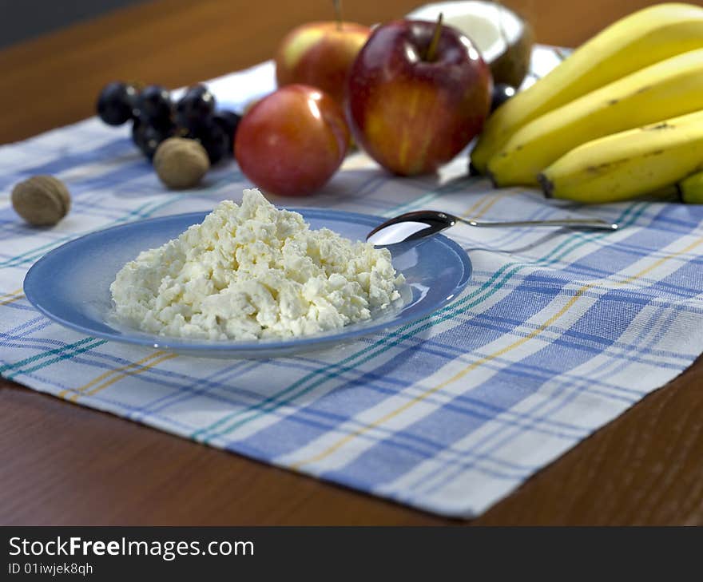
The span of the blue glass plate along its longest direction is 200 mm.
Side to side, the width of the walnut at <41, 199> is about 32 mm.
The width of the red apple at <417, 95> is 83 mm.
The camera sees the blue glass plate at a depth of 766 mm.
